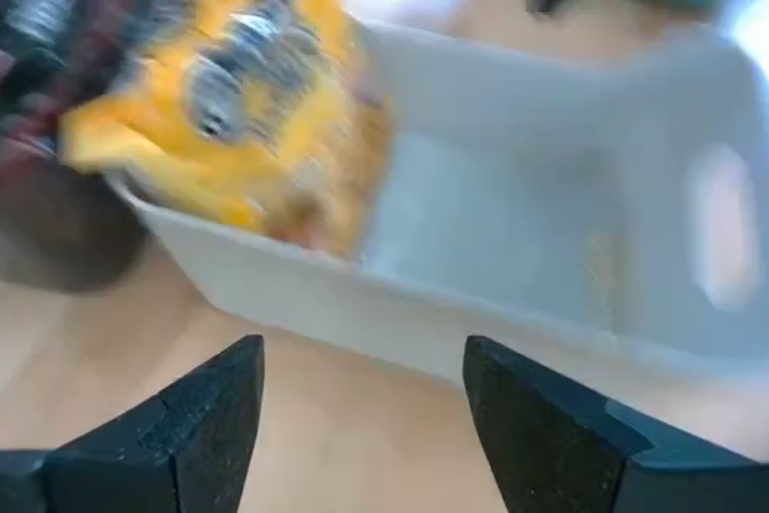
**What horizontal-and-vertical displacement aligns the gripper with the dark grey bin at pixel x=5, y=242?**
Left by 13 centimeters / up by 1 centimeter.

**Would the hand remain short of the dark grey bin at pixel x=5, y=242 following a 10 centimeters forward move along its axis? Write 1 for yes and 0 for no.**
0

